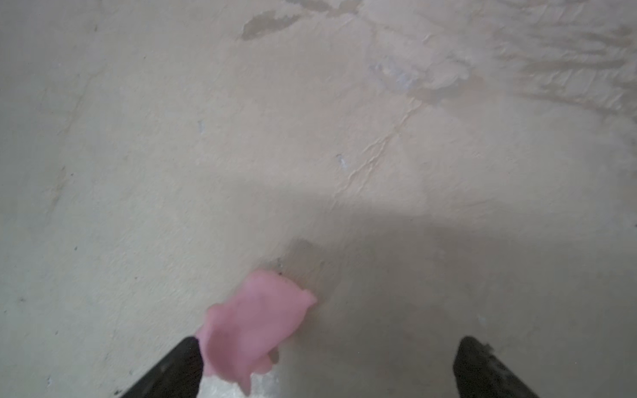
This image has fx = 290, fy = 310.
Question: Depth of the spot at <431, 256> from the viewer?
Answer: 124mm

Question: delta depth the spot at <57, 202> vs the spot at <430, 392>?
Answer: 50mm

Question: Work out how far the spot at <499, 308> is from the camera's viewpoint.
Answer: 116mm

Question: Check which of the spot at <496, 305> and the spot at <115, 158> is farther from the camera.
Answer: The spot at <115, 158>

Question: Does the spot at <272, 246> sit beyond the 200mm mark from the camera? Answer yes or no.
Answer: No

